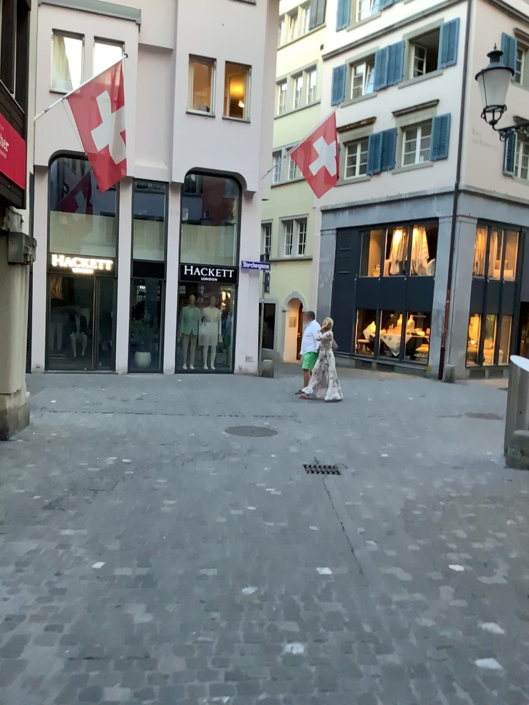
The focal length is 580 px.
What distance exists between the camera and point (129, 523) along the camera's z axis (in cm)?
409

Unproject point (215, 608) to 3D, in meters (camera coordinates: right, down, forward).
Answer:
(-0.24, 1.30, 2.89)

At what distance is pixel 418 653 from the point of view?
2.61 metres

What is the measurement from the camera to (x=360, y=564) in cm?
361

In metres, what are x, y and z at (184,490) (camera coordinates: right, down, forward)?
(-0.67, 1.24, 4.97)

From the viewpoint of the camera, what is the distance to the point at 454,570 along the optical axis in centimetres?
359

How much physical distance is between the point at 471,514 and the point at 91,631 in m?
3.22

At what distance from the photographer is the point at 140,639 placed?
2.57 m

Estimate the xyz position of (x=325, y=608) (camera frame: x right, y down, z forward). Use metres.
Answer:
(0.31, 1.34, 2.98)

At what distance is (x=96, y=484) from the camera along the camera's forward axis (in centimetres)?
499

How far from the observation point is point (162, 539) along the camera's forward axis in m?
3.82

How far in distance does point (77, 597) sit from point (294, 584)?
1.16m

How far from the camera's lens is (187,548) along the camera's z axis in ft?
12.1

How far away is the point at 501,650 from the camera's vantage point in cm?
266
